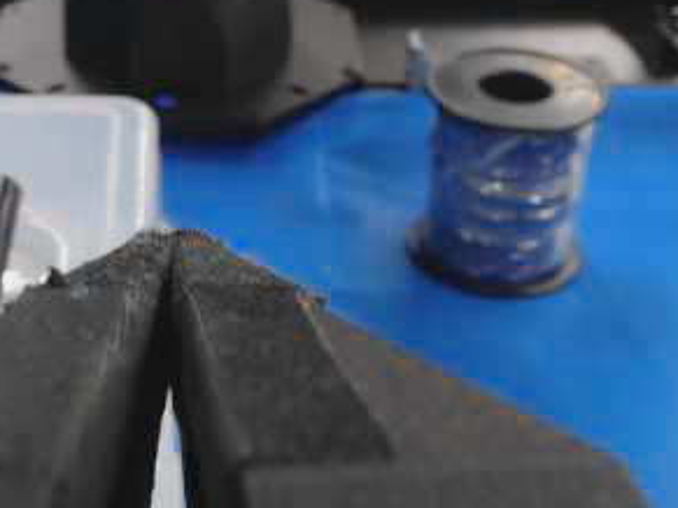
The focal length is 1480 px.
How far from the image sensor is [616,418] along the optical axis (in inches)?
4.89

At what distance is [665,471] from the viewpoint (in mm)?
115

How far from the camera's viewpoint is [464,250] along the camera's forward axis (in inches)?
25.69

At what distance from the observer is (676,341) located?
0.127 m

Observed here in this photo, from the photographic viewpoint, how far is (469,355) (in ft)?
2.016

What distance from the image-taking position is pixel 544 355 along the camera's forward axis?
141 mm

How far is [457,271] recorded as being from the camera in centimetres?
66.0

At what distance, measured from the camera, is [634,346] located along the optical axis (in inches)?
4.95
